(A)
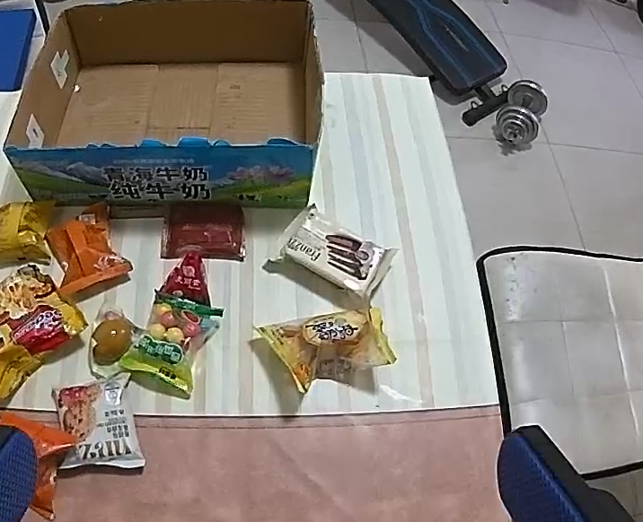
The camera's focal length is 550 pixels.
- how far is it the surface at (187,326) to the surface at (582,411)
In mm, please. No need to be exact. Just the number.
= 674
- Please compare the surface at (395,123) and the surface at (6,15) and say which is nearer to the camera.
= surface at (395,123)
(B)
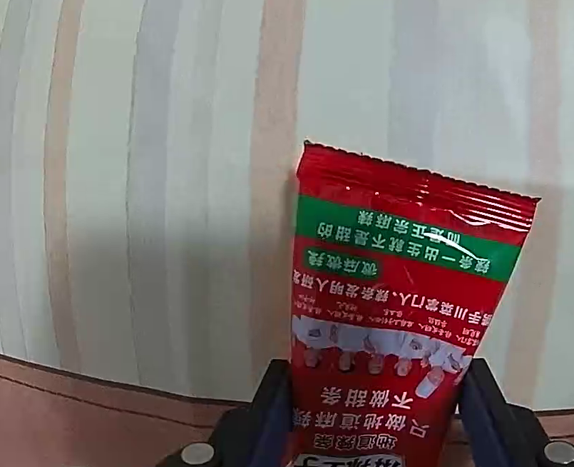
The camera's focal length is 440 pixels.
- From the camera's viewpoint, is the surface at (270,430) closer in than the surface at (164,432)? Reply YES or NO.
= YES
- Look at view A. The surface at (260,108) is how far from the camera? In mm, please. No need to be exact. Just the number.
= 685
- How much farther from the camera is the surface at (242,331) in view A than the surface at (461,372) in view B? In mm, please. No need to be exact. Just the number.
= 455
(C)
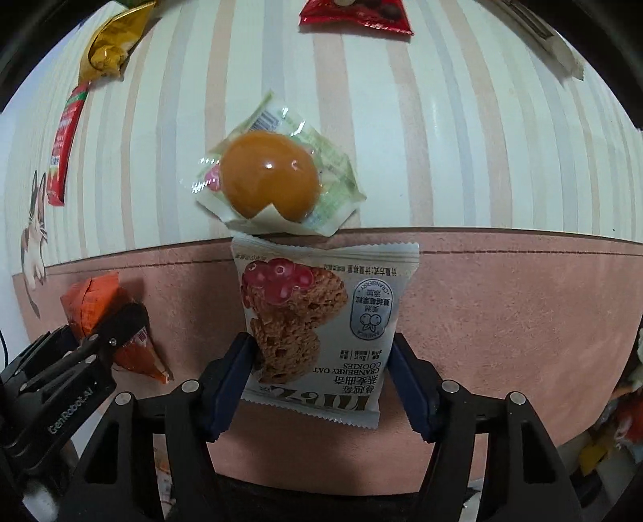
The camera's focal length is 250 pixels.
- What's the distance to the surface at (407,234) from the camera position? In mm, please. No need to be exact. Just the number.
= 96
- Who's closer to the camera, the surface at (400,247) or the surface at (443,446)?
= surface at (443,446)
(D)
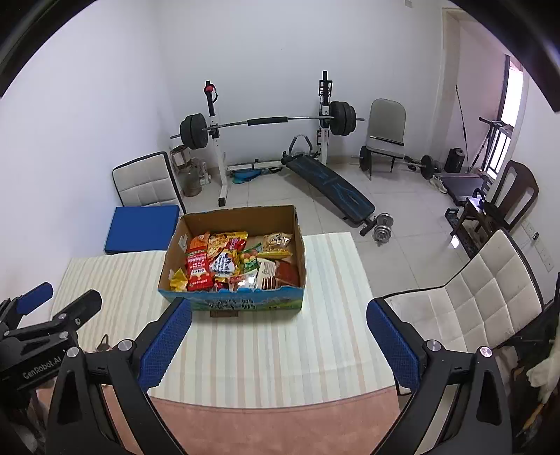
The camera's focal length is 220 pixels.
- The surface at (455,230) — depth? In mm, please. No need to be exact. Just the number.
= 1469
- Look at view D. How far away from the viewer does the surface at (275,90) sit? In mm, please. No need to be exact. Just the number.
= 1647
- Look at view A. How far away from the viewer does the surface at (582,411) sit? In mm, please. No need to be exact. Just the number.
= 837
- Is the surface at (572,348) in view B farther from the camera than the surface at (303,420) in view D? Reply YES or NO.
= NO
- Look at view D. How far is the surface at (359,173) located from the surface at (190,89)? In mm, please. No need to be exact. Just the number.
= 1930
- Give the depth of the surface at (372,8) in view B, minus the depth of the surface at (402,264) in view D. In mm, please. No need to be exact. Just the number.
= -1278
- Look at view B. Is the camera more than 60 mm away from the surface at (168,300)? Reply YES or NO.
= YES
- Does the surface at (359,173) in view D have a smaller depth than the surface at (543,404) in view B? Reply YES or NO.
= NO
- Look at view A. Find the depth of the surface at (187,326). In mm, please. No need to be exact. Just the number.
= 535
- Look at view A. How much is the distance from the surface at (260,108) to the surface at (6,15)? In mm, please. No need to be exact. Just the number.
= 823
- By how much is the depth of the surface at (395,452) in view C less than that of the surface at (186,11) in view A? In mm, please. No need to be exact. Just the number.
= 516
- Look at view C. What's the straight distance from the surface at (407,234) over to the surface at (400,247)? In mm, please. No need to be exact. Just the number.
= 11
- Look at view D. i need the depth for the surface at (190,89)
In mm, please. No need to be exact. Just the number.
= 1531
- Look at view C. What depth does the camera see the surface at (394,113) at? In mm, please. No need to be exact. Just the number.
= 84
